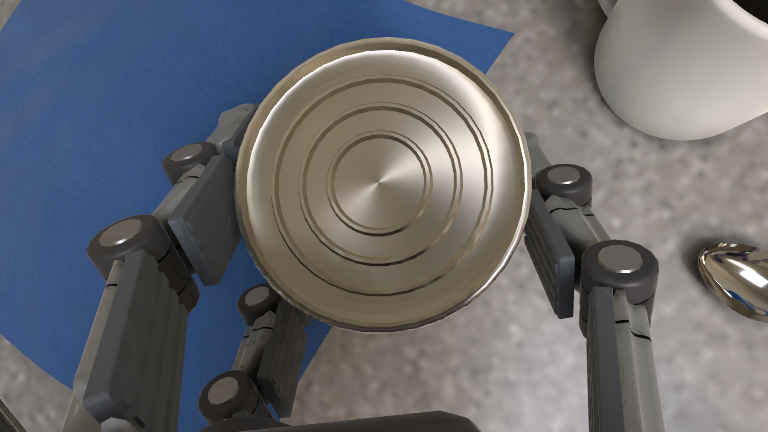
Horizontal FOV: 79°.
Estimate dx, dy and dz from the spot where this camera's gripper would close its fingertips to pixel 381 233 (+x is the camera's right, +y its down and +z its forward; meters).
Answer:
(-0.004, 0.007, -0.038)

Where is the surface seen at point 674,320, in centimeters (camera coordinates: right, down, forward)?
(12.9, 4.6, 20.8)

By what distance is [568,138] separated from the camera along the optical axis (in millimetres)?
224

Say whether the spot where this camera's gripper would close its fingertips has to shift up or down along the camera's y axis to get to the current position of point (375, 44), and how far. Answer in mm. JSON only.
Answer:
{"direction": "up", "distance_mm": 41}

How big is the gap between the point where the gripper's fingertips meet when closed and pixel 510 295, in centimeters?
9.5

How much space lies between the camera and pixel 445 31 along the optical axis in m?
0.237

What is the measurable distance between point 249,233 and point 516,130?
0.071m

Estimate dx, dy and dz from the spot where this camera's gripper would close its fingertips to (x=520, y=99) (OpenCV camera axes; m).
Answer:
(0.063, -0.054, 0.075)

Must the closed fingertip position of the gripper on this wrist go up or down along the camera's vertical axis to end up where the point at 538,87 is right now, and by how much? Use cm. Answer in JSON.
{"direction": "up", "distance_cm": 5.9}

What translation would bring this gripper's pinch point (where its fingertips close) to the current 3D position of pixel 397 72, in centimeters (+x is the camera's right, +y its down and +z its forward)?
(0.0, -3.4, -3.3)

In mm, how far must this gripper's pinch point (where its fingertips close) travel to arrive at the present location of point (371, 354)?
100

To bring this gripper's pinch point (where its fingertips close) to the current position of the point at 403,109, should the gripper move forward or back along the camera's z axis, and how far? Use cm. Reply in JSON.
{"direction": "back", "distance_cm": 3.5}

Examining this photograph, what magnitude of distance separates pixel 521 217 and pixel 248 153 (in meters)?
0.071

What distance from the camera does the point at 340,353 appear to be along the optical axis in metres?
0.228

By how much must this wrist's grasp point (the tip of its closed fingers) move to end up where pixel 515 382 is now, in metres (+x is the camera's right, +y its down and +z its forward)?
(0.057, 0.079, 0.061)

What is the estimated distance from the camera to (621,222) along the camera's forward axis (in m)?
0.216

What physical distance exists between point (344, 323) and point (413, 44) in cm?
7.1

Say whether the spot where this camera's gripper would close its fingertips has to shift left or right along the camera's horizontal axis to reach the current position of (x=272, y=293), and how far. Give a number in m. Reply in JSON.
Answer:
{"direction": "left", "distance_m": 0.040}

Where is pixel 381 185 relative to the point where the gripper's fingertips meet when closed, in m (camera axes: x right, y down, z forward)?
(-0.004, -0.005, -0.036)

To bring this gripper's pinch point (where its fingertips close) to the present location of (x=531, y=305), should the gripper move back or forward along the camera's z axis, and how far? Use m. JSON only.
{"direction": "forward", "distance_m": 0.063}
